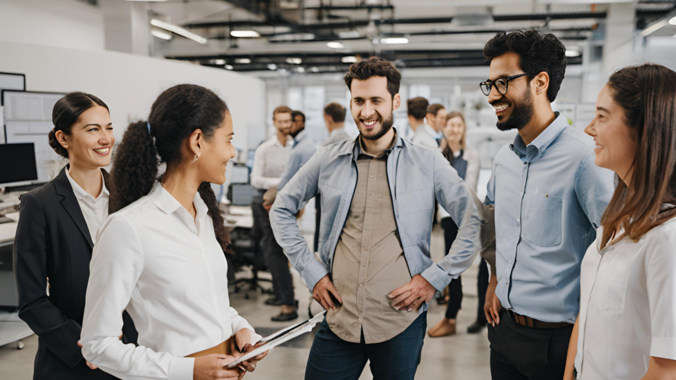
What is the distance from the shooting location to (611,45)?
850 cm

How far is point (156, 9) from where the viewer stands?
888 centimetres

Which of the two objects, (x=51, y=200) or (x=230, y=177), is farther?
(x=230, y=177)

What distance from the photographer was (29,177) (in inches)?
184

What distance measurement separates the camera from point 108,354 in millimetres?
1081

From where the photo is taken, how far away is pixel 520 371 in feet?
5.54

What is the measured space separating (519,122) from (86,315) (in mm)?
1504

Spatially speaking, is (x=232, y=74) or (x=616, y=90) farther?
(x=232, y=74)

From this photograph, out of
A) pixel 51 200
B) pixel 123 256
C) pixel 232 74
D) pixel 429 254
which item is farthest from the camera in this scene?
pixel 232 74

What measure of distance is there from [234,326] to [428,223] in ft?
3.03

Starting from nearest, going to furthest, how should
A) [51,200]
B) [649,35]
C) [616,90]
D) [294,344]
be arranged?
1. [616,90]
2. [51,200]
3. [294,344]
4. [649,35]

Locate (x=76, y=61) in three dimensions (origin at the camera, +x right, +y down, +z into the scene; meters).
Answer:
(-3.10, -1.53, 5.52)

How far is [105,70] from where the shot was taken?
6.00m

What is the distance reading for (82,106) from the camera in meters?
1.83

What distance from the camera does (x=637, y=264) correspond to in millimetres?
1155

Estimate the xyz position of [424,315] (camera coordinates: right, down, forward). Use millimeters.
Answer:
(362, 525, 1957)

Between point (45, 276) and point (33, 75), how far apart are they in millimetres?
4344

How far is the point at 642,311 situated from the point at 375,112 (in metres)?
1.14

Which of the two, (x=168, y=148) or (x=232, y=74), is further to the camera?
(x=232, y=74)

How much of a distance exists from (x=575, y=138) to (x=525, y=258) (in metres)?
0.47

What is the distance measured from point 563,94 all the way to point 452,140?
1169 cm

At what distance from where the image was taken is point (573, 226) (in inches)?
63.6

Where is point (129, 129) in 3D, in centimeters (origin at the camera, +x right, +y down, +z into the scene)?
(-56, -16, 126)
